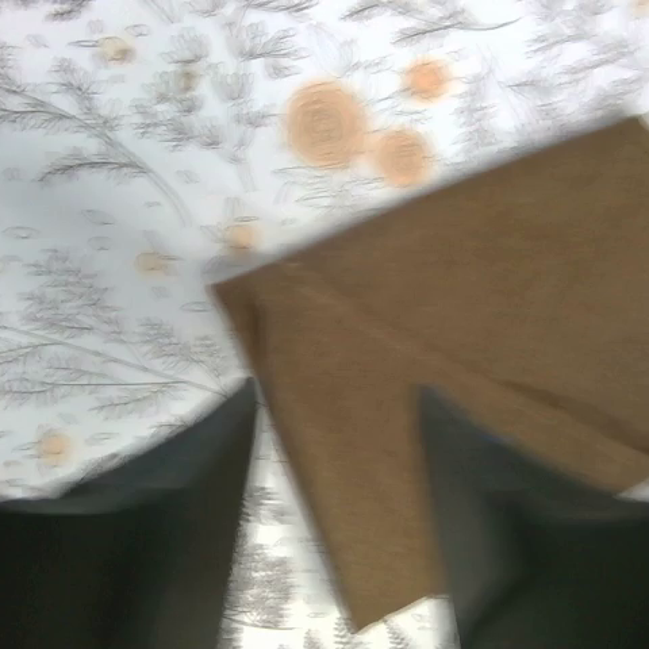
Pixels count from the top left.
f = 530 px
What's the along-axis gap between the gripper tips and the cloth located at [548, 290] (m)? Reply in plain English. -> The along-axis distance from the fingertips to the cloth located at [548, 290] works out to 0.13 m.
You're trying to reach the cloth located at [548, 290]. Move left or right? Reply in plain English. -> To reach the cloth located at [548, 290], the hand has to go right.
